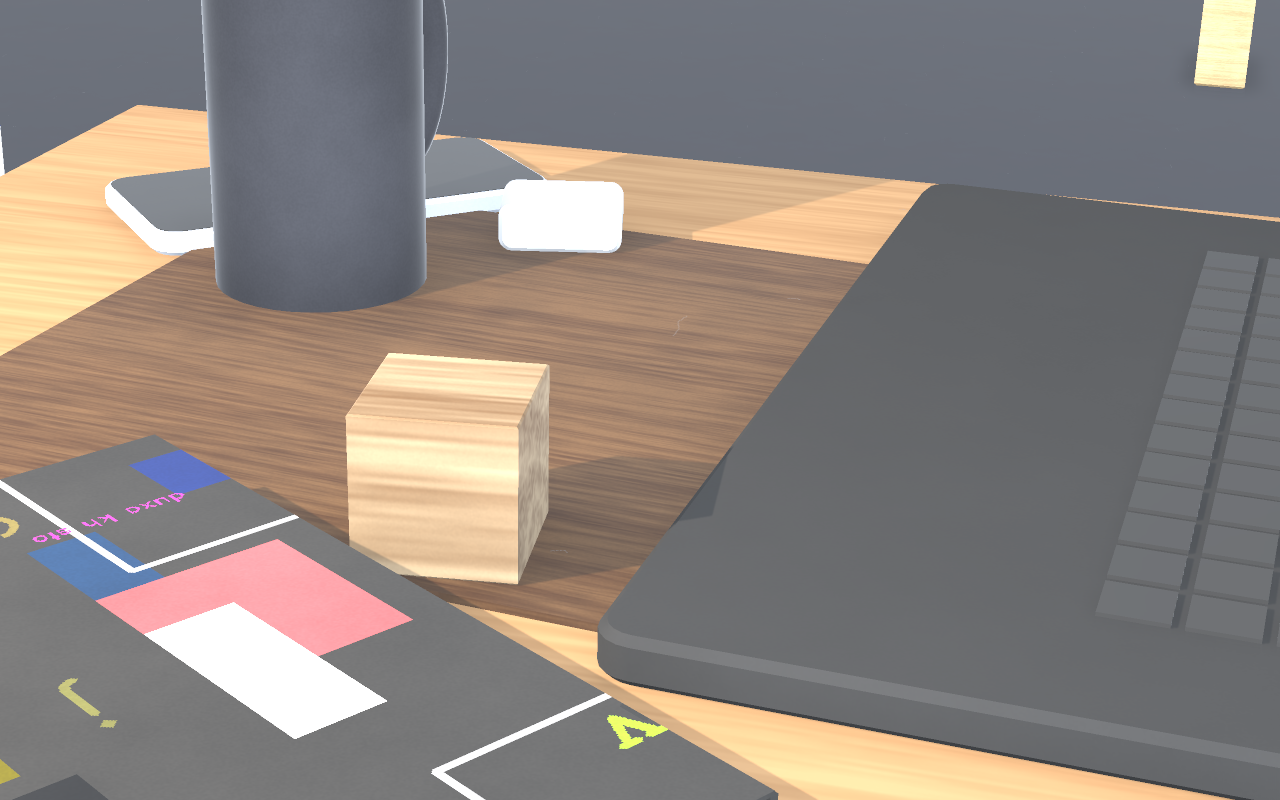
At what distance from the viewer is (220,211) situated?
66.9cm

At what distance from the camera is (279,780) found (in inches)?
15.34

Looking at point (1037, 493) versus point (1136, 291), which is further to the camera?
point (1136, 291)

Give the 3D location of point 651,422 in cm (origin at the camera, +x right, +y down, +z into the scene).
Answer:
(0.3, 0.6, 59.4)

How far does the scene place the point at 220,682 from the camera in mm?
421

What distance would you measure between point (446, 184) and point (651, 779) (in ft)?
1.342

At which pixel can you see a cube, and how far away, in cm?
(449, 466), 49.5 cm

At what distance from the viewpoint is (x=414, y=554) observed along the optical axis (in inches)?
19.85

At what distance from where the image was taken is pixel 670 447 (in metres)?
0.578

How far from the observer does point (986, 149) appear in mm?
3229

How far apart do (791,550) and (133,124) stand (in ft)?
1.482

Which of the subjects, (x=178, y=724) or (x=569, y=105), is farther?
(x=569, y=105)

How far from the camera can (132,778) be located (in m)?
0.389

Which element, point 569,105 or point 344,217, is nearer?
point 344,217

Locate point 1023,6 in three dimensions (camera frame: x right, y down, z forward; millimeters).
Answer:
(721, -740, 4142)

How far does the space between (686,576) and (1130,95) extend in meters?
3.195

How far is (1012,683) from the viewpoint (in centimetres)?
44.8

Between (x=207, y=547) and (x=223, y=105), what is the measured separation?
216 millimetres
